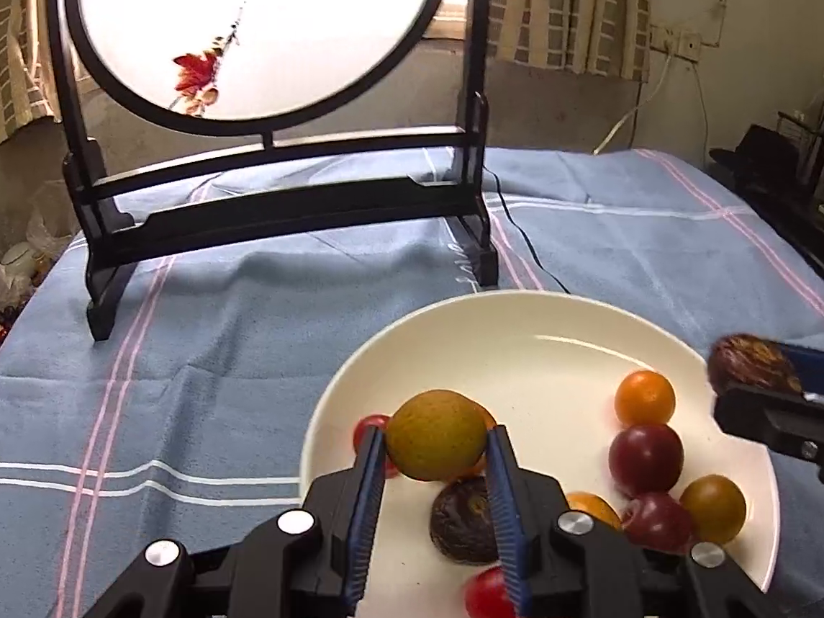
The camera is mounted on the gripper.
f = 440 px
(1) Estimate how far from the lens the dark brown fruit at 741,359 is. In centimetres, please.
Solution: The depth is 12.5 centimetres.
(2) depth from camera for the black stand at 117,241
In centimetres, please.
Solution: Maybe 31.9 centimetres.
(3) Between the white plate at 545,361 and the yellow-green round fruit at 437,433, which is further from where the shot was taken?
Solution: The white plate is the farther one.
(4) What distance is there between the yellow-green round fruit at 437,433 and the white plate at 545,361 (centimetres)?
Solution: About 18.4 centimetres, straight-line.
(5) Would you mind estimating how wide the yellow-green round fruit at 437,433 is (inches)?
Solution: I'd estimate 1.0 inches.
